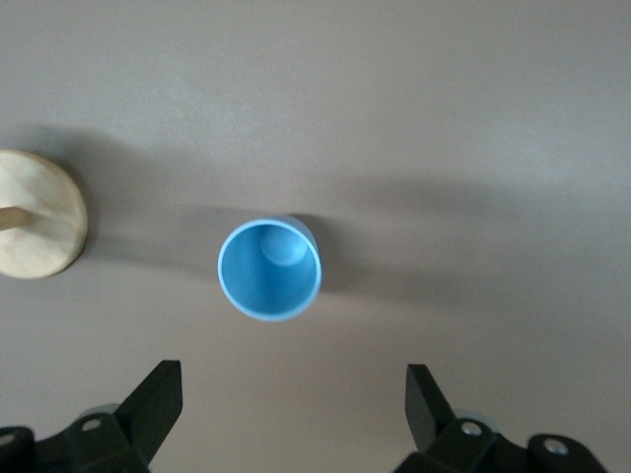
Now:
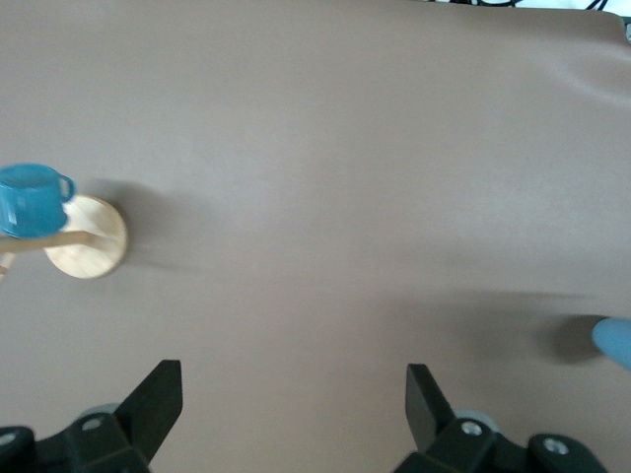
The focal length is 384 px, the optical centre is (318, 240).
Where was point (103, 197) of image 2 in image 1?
[42, 153]
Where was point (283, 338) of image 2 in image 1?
[325, 365]
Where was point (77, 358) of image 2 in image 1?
[28, 386]
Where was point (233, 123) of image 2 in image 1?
[249, 32]
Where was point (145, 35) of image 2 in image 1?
out of view
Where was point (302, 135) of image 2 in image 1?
[364, 55]
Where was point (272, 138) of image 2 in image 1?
[315, 59]
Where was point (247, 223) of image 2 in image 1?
[274, 197]
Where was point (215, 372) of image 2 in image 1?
[227, 408]
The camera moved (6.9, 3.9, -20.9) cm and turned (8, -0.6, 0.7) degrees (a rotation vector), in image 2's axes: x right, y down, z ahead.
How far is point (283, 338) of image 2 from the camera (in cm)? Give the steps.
Same point in image 1: (325, 365)
Lens distortion: small
With the camera's turn undone = (325, 365) rotated by (-8, 0.6, -0.7) degrees = (332, 427)
Parallax in y = 427 - 338 = 89 px
Pixels from centre = 427 - 240 = 187 px
Depth = (focal length * move down - pixels from centre * move ahead) / parallax = (384 * 3.9 - 187 * (-20.9)) / 89 = (1497.6 - (-3908.3)) / 89 = 5405.9 / 89 = 60.7 cm
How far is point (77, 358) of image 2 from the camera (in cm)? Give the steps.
Same point in image 1: (28, 386)
Lens distortion: small
With the camera's turn undone = (28, 386) rotated by (-8, 0.6, -0.7) degrees = (17, 454)
Parallax in y = 454 - 358 = 96 px
Pixels from centre = 454 - 240 = 214 px
Depth = (focal length * move down - pixels from centre * move ahead) / parallax = (384 * 3.9 - 214 * (-20.9)) / 96 = (1497.6 - (-4472.6)) / 96 = 5970.2 / 96 = 62.2 cm
